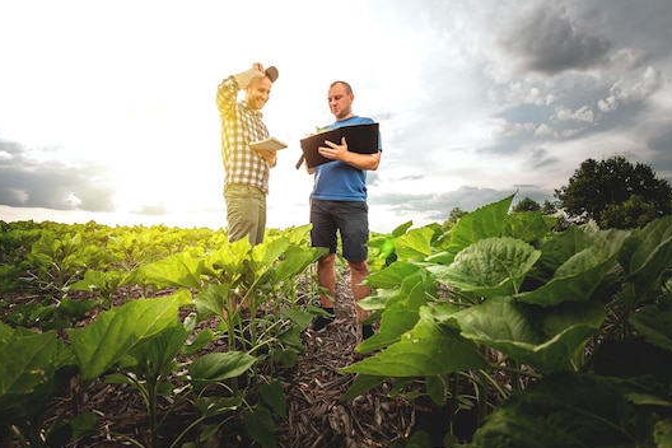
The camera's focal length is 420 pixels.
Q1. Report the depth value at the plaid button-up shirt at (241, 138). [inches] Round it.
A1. Depth: 111 inches.

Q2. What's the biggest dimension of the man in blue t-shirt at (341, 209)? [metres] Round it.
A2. I make the man in blue t-shirt at (341, 209) about 1.65 metres.

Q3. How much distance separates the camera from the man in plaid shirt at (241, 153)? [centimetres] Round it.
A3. It's roughly 282 centimetres from the lens.

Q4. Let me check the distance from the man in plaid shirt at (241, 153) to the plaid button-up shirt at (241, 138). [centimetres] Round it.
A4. Roughly 10 centimetres.

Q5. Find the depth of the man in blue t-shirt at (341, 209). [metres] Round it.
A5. It's roughly 2.70 metres from the lens.

